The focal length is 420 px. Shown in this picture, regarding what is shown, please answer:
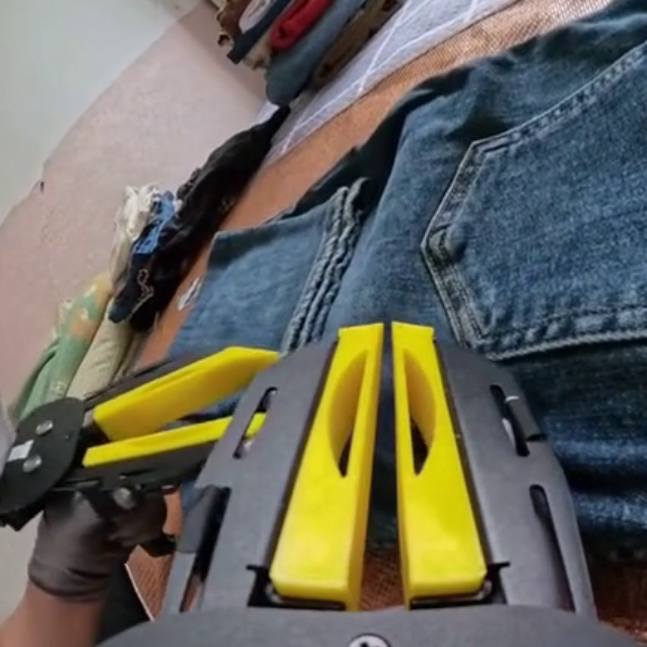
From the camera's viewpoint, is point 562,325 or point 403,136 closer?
point 562,325

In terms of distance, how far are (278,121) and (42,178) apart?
4.471 feet

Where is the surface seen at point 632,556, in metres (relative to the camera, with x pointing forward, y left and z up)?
(0.134, -0.133, -0.105)

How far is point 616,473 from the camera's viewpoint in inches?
5.85

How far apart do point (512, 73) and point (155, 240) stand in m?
1.451

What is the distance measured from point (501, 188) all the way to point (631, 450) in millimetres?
231

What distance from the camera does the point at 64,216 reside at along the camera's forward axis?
194.6 centimetres

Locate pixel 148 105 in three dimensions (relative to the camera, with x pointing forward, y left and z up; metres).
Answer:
(2.453, 1.176, 1.392)

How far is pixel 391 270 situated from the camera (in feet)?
1.195

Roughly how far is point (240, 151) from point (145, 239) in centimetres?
50.0

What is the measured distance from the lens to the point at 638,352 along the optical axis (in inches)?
6.29

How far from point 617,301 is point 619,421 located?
6.3 centimetres

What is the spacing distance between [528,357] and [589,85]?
23.4cm

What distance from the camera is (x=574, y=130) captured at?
26.4 cm

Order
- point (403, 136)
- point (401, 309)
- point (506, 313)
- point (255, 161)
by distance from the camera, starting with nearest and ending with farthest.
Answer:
point (506, 313) → point (401, 309) → point (403, 136) → point (255, 161)

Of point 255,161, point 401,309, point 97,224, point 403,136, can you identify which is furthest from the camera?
point 97,224

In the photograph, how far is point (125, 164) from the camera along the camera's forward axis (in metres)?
2.256

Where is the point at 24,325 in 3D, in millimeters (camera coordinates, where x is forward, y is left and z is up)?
(1704, 1381, 3)

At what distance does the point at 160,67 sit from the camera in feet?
8.408

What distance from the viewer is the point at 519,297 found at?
0.243m

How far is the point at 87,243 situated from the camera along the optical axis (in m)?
2.001

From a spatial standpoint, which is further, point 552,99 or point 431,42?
point 431,42

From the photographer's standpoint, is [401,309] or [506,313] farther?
[401,309]
